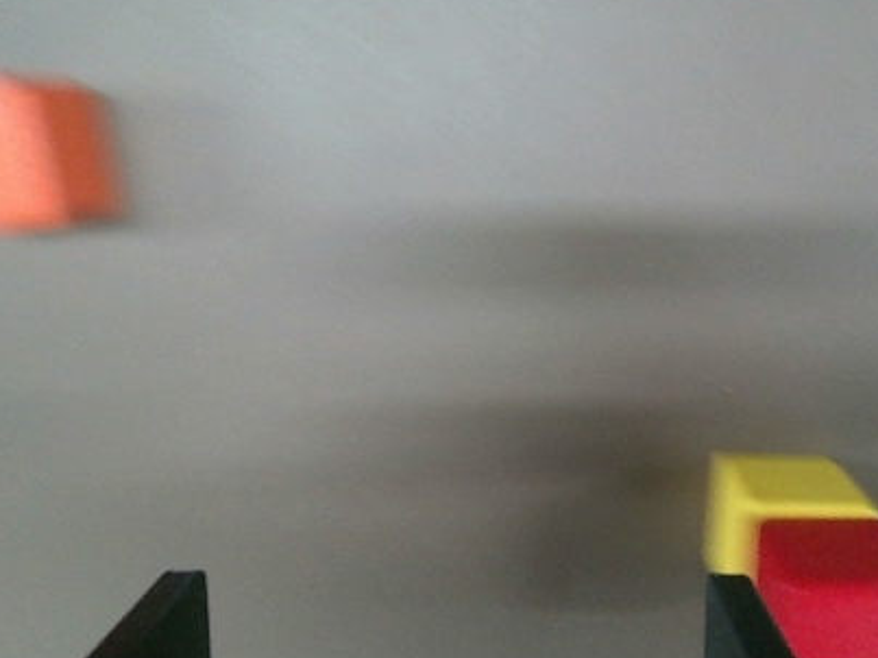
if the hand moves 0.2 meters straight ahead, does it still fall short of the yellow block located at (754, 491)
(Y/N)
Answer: N
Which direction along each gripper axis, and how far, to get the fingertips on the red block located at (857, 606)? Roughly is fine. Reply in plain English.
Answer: Go 0.12 meters right, 0.05 meters down and 0.09 meters forward.
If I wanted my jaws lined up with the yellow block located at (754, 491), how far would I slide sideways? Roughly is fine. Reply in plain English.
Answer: It comes to 0.10 meters right.
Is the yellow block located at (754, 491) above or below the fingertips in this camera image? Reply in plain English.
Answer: The yellow block located at (754, 491) appears above the fingertips in the camera image.
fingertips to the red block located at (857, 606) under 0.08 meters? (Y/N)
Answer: N
